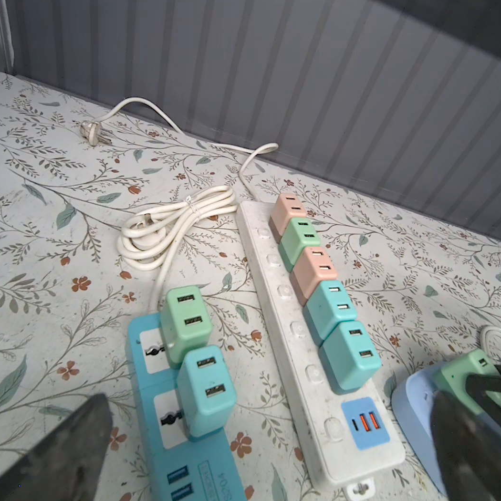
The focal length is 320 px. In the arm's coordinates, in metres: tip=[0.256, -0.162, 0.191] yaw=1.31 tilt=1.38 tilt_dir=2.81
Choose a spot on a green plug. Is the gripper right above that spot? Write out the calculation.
Green plug: pixel (185, 319)
Where the gripper would land: below the image
Offset right in the image ≈ -0.025 m
Offset up in the image ≈ 0.100 m
Image right, in the arm's axes = (cos(yaw), sin(yaw)) = (cos(1.31), sin(1.31)) = (0.258, 0.966)
Image up, in the arm's axes = (-sin(yaw), cos(yaw)) = (-0.966, 0.258)
Move = offset right * image right + offset up * image up = -0.025 * (0.258, 0.966) + 0.100 * (-0.966, 0.258) = (-0.103, 0.002) m
Target = tip + move = (0.256, -0.162) + (-0.103, 0.002) = (0.153, -0.160) m
Distance to move = sqrt((-0.103)^2 + 0.002^2) = 0.103 m
Lined up (within 0.02 m)? 0.103 >= 0.02, so no
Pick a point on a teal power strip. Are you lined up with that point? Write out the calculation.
Teal power strip: pixel (194, 479)
Where the gripper would land: below the image
Offset right in the image ≈ 0.003 m
Offset up in the image ≈ 0.026 m
Image right, in the arm's axes = (cos(yaw), sin(yaw)) = (cos(1.31), sin(1.31)) = (0.258, 0.966)
Image up, in the arm's axes = (-sin(yaw), cos(yaw)) = (-0.966, 0.258)
Move = offset right * image right + offset up * image up = 0.003 * (0.258, 0.966) + 0.026 * (-0.966, 0.258) = (-0.024, 0.010) m
Target = tip + move = (0.256, -0.162) + (-0.024, 0.010) = (0.232, -0.152) m
Distance to move = sqrt((-0.024)^2 + 0.010^2) = 0.026 m
Lined up (within 0.02 m)? 0.026 >= 0.02, so no
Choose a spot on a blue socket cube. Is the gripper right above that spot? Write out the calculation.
Blue socket cube: pixel (207, 393)
Where the gripper would land: below the image
Offset right in the image ≈ -0.002 m
Offset up in the image ≈ 0.056 m
Image right, in the arm's axes = (cos(yaw), sin(yaw)) = (cos(1.31), sin(1.31)) = (0.258, 0.966)
Image up, in the arm's axes = (-sin(yaw), cos(yaw)) = (-0.966, 0.258)
Move = offset right * image right + offset up * image up = -0.002 * (0.258, 0.966) + 0.056 * (-0.966, 0.258) = (-0.055, 0.013) m
Target = tip + move = (0.256, -0.162) + (-0.055, 0.013) = (0.201, -0.149) m
Distance to move = sqrt((-0.055)^2 + 0.013^2) = 0.057 m
Lined up (within 0.02 m)? 0.057 >= 0.02, so no
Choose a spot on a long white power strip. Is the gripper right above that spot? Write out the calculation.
Long white power strip: pixel (344, 467)
Where the gripper would land: below the image
Offset right in the image ≈ 0.112 m
Offset up in the image ≈ 0.041 m
Image right, in the arm's axes = (cos(yaw), sin(yaw)) = (cos(1.31), sin(1.31)) = (0.258, 0.966)
Image up, in the arm's axes = (-sin(yaw), cos(yaw)) = (-0.966, 0.258)
Move = offset right * image right + offset up * image up = 0.112 * (0.258, 0.966) + 0.041 * (-0.966, 0.258) = (-0.011, 0.119) m
Target = tip + move = (0.256, -0.162) + (-0.011, 0.119) = (0.245, -0.043) m
Distance to move = sqrt((-0.011)^2 + 0.119^2) = 0.120 m
Lined up (within 0.02 m)? 0.120 >= 0.02, so no
